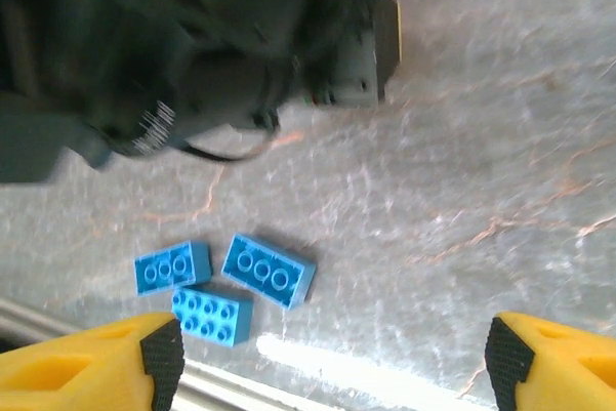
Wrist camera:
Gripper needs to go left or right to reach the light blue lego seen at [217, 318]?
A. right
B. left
B
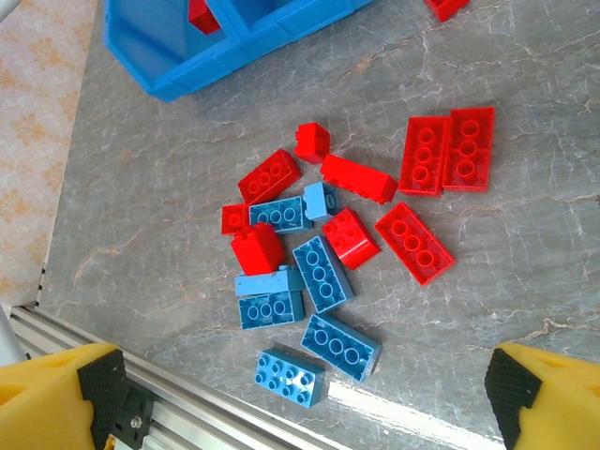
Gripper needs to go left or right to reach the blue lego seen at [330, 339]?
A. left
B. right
B
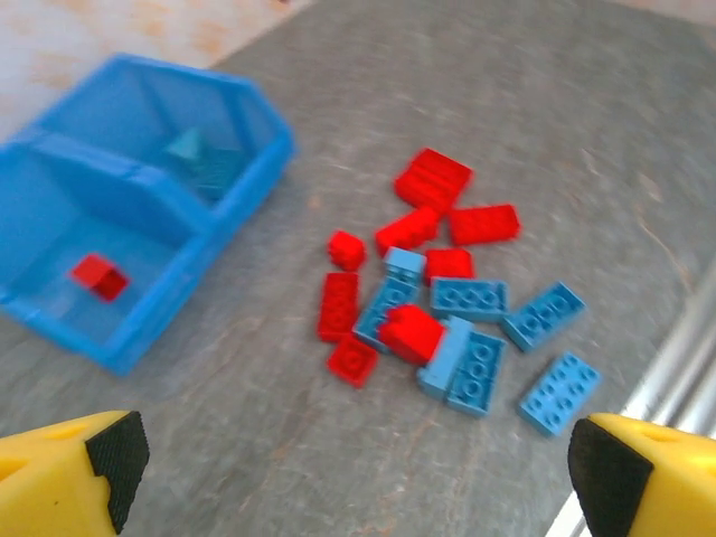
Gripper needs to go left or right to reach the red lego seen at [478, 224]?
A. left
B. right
B
